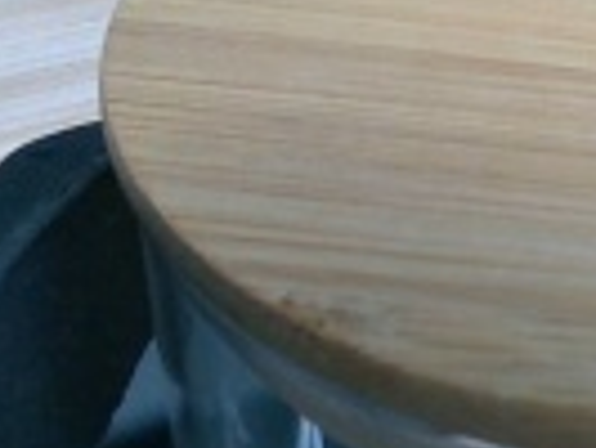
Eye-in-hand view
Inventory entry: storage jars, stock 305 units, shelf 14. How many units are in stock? There are 305 units in stock.
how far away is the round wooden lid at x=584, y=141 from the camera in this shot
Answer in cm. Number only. 6
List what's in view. A round wooden lid, a glassy container under it, a dark object and a pale, streaked surface.
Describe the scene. A round, light wooden lid with straight grain fills most of the view, sitting on what looks like a glass container. There is a small brown mark near the lid's front edge. A dark object is at the left, and a pale, streaked surface shows in the top left corner.
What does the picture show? It shows a blurry close-up of a round wooden lid on a glassy container, with a dark object beside it.
